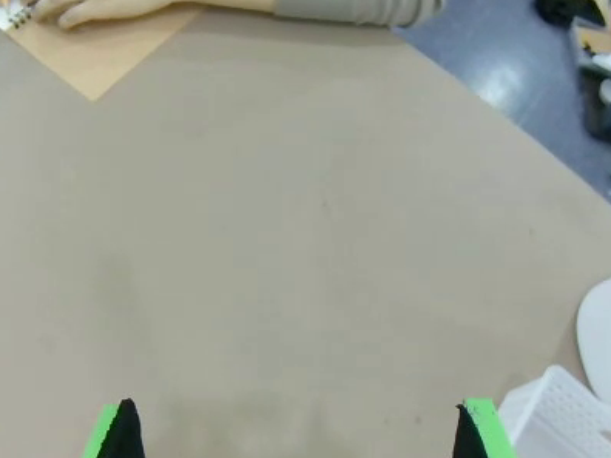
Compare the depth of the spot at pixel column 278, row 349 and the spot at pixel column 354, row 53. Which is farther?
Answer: the spot at pixel column 354, row 53
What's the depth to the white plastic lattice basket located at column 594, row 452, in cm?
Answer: 41.5 cm
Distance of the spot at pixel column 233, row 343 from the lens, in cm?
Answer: 42.1 cm
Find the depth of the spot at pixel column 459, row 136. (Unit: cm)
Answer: 52.4 cm
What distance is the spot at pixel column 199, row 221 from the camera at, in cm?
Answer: 45.2 cm
